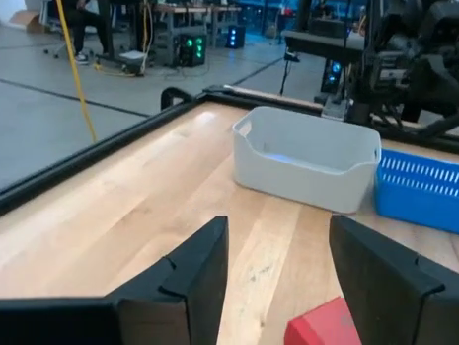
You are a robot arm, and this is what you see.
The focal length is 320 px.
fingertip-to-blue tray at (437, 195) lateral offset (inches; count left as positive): -8.6
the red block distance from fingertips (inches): 6.6
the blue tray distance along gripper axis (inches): 10.0
